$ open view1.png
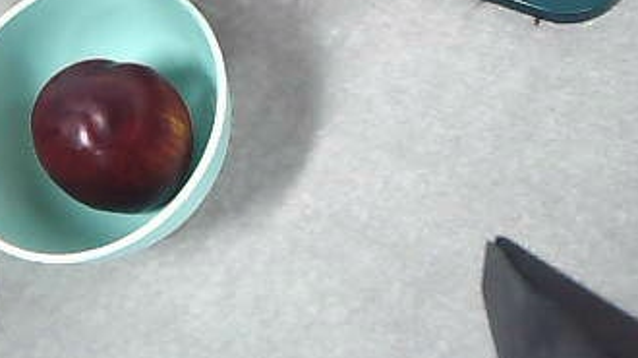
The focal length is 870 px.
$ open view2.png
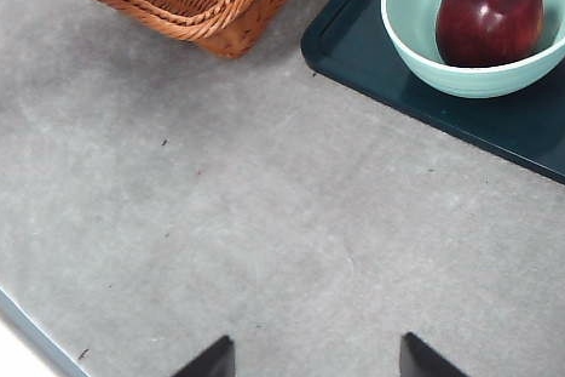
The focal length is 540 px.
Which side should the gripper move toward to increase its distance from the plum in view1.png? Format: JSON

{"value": "right"}

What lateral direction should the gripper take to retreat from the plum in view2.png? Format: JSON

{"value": "left"}

